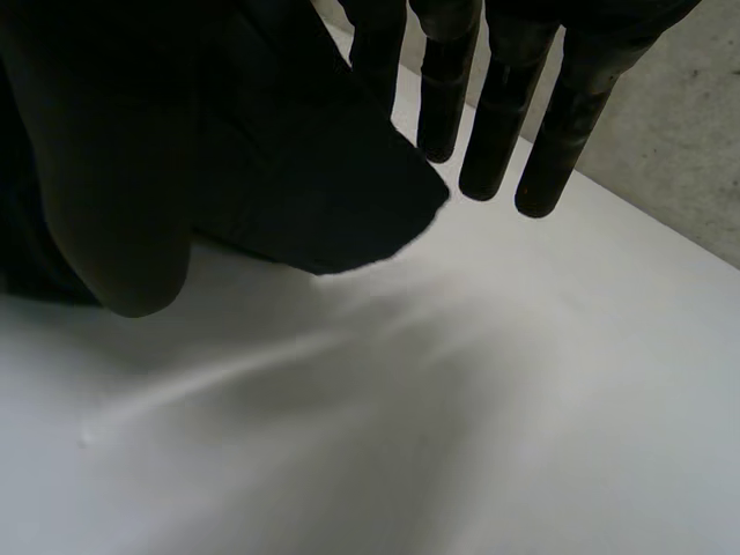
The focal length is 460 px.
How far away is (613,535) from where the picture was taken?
239 millimetres

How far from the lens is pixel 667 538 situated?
24.3 cm

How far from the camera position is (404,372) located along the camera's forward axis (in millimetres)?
283

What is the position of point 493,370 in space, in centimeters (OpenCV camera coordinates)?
(8.4, 6.4, 30.2)

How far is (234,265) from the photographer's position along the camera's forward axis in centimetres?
31.6

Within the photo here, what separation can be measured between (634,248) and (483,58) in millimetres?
360

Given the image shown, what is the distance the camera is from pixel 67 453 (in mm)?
205

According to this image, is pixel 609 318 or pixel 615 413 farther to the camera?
pixel 609 318

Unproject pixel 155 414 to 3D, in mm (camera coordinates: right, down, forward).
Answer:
(-106, 71, 227)

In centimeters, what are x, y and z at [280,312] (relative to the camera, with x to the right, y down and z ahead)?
(-5.6, 2.5, 29.7)

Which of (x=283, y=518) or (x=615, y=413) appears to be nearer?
(x=283, y=518)

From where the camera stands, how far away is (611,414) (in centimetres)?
29.7

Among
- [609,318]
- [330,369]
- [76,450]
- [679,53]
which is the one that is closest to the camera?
[76,450]

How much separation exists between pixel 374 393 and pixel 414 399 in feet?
0.081

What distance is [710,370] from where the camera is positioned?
35.7cm

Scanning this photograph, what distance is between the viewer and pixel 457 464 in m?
0.249

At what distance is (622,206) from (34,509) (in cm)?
60.6

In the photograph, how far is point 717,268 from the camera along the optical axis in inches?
19.32

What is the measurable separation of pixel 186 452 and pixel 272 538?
5.7 cm

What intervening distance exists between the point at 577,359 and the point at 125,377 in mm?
295

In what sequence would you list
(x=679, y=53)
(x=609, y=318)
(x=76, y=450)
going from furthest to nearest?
1. (x=679, y=53)
2. (x=609, y=318)
3. (x=76, y=450)

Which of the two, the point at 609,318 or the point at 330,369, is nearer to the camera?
the point at 330,369

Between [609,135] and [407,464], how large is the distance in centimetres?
51.6
